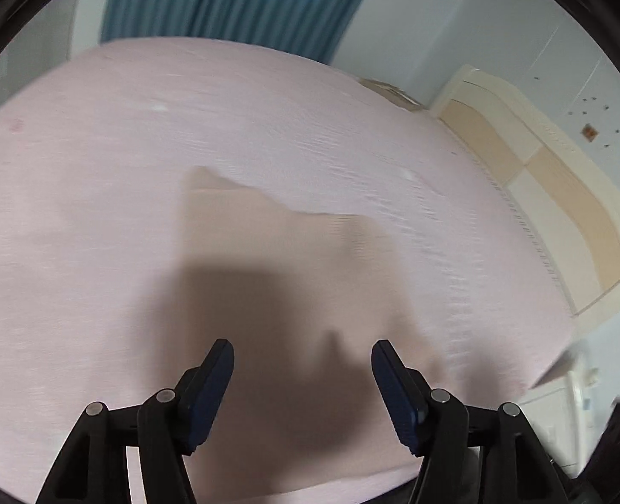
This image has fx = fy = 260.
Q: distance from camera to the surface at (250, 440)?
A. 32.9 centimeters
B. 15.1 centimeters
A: B. 15.1 centimeters
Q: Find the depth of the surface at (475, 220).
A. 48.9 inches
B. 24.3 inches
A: B. 24.3 inches
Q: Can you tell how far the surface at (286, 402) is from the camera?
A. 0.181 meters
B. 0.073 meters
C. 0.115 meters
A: A. 0.181 meters
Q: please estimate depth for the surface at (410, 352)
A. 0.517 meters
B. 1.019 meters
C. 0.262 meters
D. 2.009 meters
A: C. 0.262 meters
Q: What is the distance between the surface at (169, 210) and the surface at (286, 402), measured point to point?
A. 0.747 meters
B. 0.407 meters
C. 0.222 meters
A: C. 0.222 meters
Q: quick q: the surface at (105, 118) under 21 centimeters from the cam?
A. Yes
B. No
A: B. No
